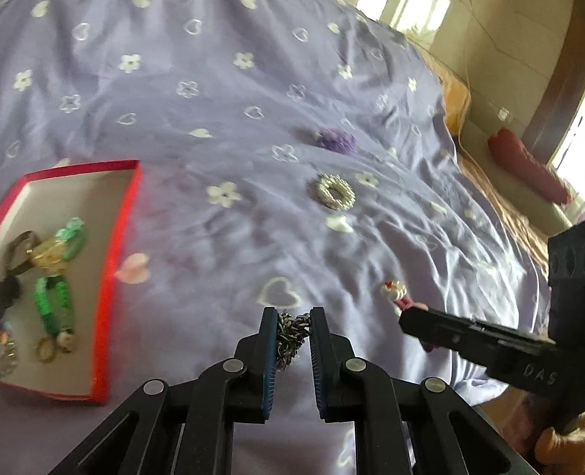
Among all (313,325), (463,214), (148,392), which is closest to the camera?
(148,392)

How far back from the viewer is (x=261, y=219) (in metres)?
0.30

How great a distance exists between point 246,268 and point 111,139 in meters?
0.32

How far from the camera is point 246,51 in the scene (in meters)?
0.46

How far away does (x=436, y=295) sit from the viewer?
0.859 ft

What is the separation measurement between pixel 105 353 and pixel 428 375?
0.28 metres

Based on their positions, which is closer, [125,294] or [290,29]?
[125,294]

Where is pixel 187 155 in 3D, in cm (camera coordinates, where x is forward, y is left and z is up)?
(34.7, 15.1, 12.0)

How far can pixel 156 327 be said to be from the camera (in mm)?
182

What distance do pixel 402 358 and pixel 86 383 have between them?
268 millimetres

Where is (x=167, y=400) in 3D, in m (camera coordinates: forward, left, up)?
(0.061, 0.038, -0.049)

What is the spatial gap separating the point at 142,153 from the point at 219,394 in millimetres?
375

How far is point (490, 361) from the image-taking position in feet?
0.30

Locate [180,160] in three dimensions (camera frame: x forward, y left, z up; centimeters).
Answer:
(33.8, 15.8, 11.0)

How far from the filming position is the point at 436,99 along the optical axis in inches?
27.66

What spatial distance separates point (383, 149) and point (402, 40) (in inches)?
18.29

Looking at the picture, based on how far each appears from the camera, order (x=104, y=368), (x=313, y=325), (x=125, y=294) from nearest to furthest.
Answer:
(x=313, y=325)
(x=104, y=368)
(x=125, y=294)

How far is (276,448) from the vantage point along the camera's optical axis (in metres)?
0.12

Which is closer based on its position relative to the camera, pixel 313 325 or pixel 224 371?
pixel 224 371

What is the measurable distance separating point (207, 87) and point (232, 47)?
0.372ft

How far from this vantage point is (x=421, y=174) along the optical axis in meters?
0.65

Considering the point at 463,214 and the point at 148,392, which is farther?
the point at 463,214

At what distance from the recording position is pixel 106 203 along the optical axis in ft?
0.86
